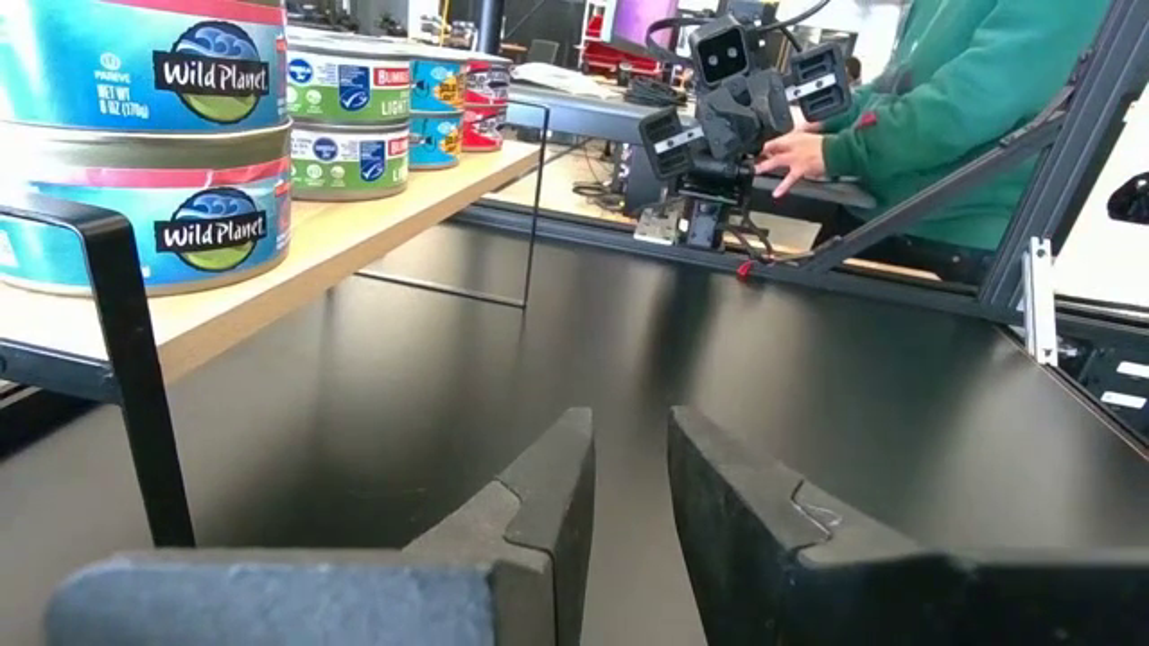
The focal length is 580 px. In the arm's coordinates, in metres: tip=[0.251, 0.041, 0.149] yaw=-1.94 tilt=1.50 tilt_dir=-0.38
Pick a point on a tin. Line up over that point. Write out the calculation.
Tin: pixel (349, 160)
Going straight down, the gripper lands: below the picture
Error right in the picture ≈ -0.116 m
Error up in the picture ≈ 0.176 m
Picture right, in the arm's axes = (cos(yaw), sin(yaw)) = (cos(-1.94), sin(-1.94)) = (-0.361, -0.933)
Picture up, in the arm's axes = (-sin(yaw), cos(yaw)) = (0.933, -0.361)
Move = error right × picture right + error up × picture up = -0.116 × (-0.361, -0.933) + 0.176 × (0.933, -0.361) = (0.206, 0.045) m
Goal = tip + move = (0.251, 0.041) + (0.206, 0.045) = (0.457, 0.086) m
Distance to move = √(0.206² + 0.045²) = 0.211 m
Lined up before moving (within 0.02 m)? 0.211 ≥ 0.02, so no
